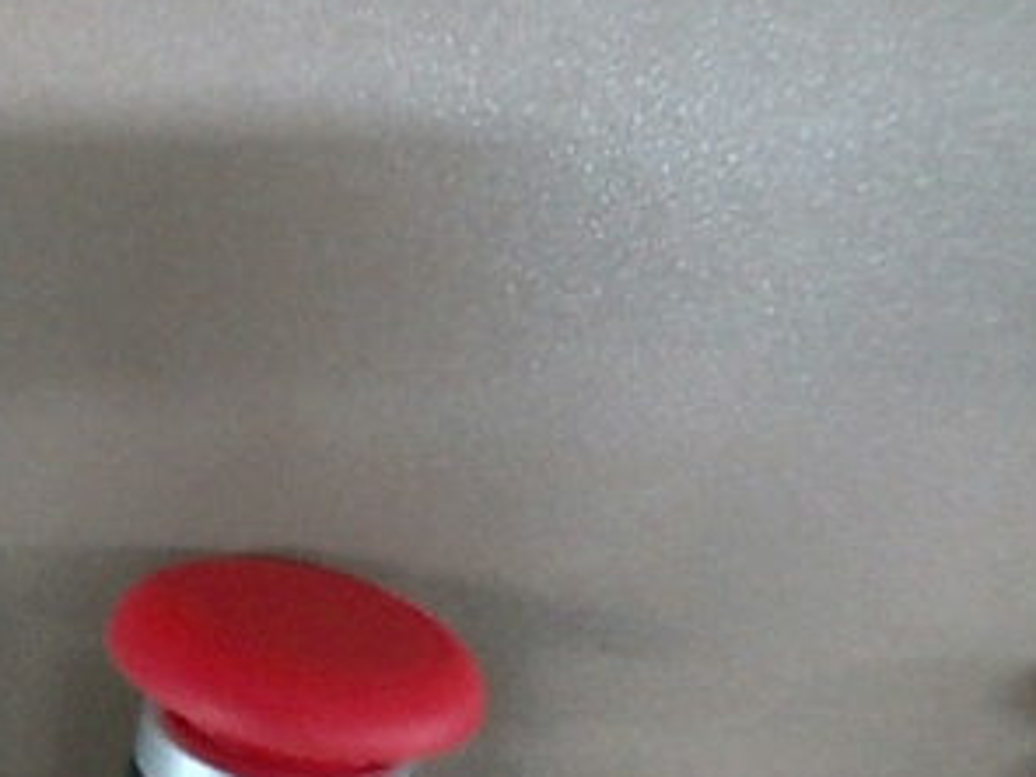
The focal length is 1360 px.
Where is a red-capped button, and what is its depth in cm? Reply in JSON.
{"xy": [299, 677], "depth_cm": 12.8}
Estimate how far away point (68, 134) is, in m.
0.143
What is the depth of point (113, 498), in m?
0.150
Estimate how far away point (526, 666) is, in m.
0.154
